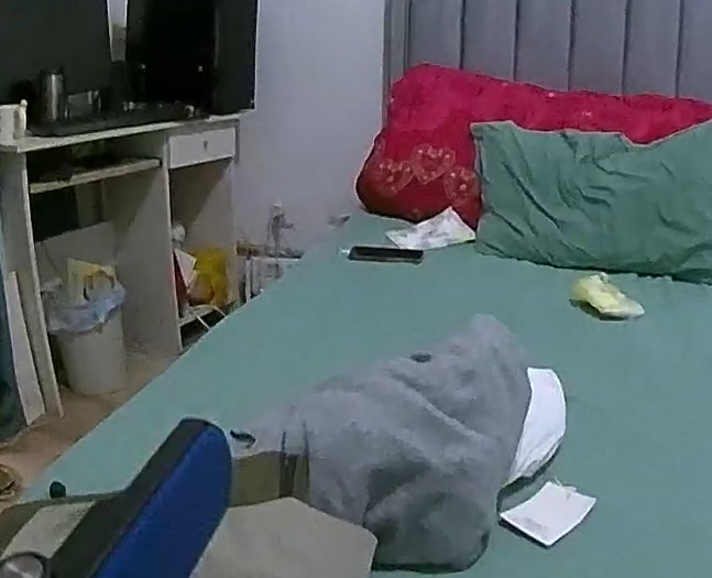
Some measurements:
### Depth of point (215, 83) from the viewer?
A: 12.3 ft
B: 22.9 ft
C: 6.6 ft
D: 42.8 ft
C: 6.6 ft

### How far are point (361, 1) and point (13, 198) from each other?
A: 4.1 ft
B: 7.9 ft
A: 4.1 ft

### how much behind point (617, 141) is point (453, 100)
A: 0.9 ft
B: 0.4 ft
C: 0.2 ft
A: 0.9 ft

### Quick sanity check: point (361, 1) more than 10 ft out from the camera?
A: No
B: Yes
A: No

